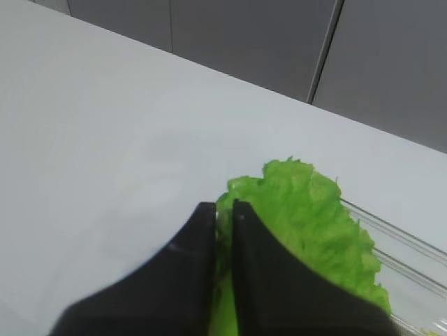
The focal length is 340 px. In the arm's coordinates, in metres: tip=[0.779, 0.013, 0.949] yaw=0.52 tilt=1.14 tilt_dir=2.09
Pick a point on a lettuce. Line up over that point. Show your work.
Lettuce: at (314, 223)
Spot straight below the gripper: (223, 331)
Offset right in the picture ≈ 0.040 m
Offset up in the picture ≈ 0.016 m
Picture right, in the arm's axes = (cos(yaw), sin(yaw)) = (cos(0.52), sin(0.52)) = (0.868, 0.497)
Picture up, in the arm's axes = (-sin(yaw), cos(yaw)) = (-0.497, 0.868)
Move = offset right × picture right + offset up × picture up = 0.040 × (0.868, 0.497) + 0.016 × (-0.497, 0.868) = (0.027, 0.034) m
New position = tip + move = (0.779, 0.013) + (0.027, 0.034) = (0.806, 0.047) m
Length of the move = √(0.027² + 0.034²) = 0.043 m
Lined up before the move (within 0.02 m)? 0.043 ≥ 0.02, so no
